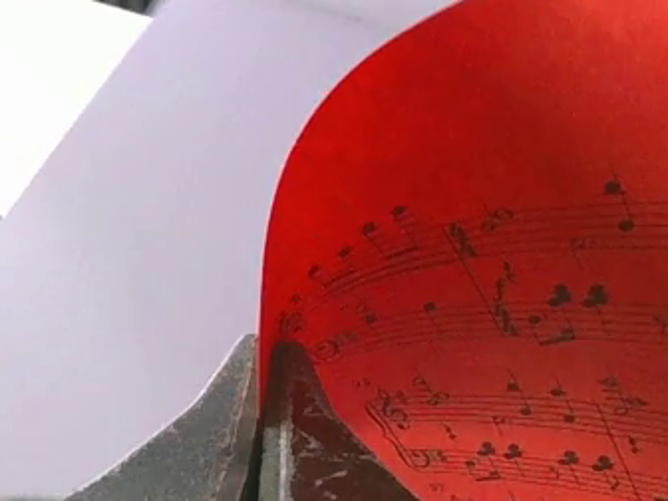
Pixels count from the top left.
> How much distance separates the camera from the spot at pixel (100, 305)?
0.521 m or so.
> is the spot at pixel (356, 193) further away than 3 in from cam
yes
